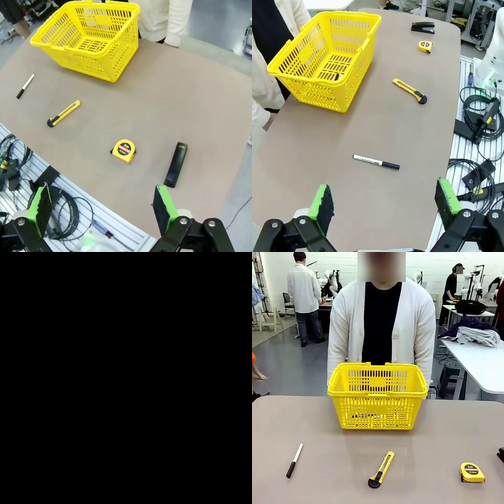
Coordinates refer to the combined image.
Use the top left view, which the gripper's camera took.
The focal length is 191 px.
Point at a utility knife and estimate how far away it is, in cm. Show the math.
Location: (63, 113)
Opposite edges: (47, 126), (79, 100)
Size in pixels = √((79 - 47)² + (126 - 100)²) = 41 px
Physical size ≈ 14.6 cm
Distance from the camera = focal length × physical size / size in pixels = 191 × 14.6 / 41 = 68.0 cm
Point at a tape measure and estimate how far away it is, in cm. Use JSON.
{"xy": [124, 150], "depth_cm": 53.4}
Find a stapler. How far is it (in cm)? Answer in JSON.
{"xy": [176, 164], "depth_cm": 45.3}
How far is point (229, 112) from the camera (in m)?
0.488
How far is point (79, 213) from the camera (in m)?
0.670
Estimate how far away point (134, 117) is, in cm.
58.6
